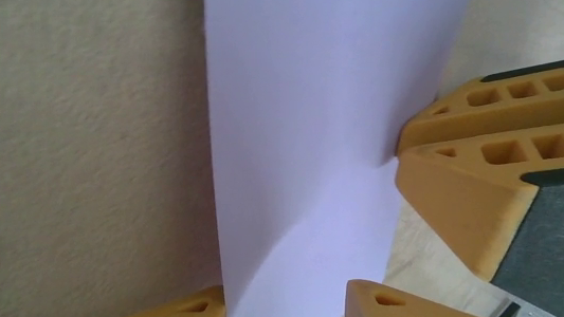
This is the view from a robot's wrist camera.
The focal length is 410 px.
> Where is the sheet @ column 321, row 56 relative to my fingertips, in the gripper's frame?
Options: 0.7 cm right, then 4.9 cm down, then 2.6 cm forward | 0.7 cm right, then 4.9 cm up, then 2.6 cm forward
0.7 cm right, then 4.9 cm up, then 2.6 cm forward
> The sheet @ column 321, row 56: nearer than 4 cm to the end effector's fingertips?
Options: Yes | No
No
